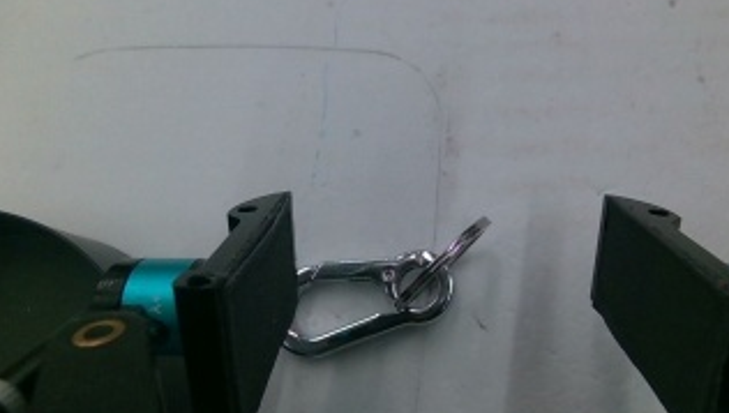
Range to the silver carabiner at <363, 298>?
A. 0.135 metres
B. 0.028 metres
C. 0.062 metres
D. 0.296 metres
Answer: A
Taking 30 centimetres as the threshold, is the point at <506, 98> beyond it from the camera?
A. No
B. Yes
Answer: A
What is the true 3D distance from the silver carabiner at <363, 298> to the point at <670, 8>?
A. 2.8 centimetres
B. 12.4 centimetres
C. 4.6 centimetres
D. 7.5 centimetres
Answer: B
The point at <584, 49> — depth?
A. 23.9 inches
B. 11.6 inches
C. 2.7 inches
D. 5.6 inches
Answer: D
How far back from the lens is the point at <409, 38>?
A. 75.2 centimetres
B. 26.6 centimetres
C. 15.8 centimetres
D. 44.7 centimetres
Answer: C
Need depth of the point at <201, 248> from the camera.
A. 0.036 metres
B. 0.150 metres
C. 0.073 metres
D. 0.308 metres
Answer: B
